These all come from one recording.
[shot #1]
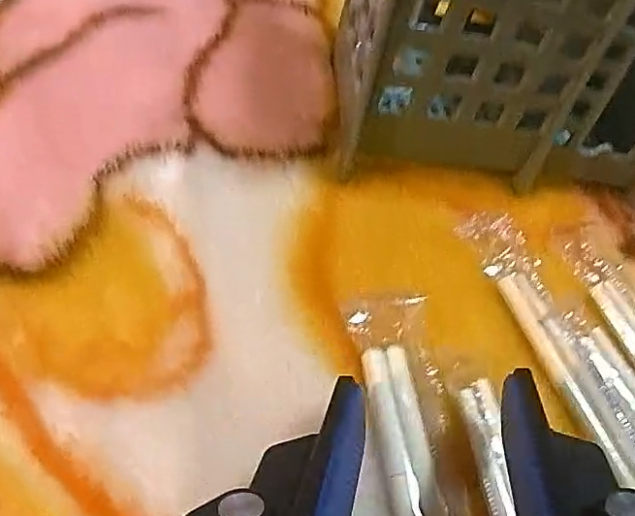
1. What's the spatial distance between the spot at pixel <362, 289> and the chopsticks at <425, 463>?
4.8 centimetres
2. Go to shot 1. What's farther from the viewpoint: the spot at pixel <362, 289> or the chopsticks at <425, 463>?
The spot at pixel <362, 289>
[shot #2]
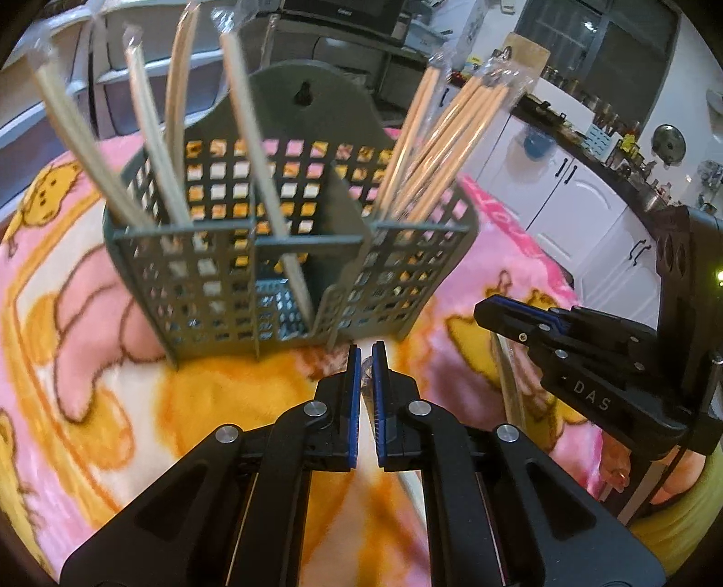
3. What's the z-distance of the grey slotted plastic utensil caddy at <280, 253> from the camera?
11.4 centimetres
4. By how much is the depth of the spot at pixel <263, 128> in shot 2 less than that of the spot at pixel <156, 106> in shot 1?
5.1 centimetres
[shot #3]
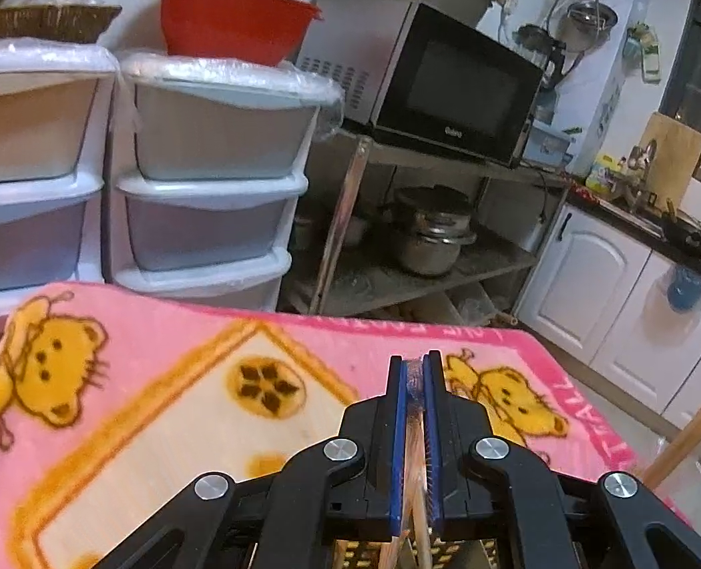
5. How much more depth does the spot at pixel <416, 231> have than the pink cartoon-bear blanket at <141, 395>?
68.4 centimetres
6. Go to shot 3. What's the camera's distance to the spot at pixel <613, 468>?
42.5 centimetres
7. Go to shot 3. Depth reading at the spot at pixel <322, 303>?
84.7 centimetres
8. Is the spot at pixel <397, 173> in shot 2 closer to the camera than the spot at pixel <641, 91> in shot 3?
Yes
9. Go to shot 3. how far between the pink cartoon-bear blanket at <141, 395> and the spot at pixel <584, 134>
198.7 centimetres
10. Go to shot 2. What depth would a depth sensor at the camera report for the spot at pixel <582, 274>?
128.1 centimetres
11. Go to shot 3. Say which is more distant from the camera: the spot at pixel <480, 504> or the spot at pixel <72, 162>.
The spot at pixel <72, 162>
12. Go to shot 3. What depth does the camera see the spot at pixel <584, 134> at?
162.4 centimetres
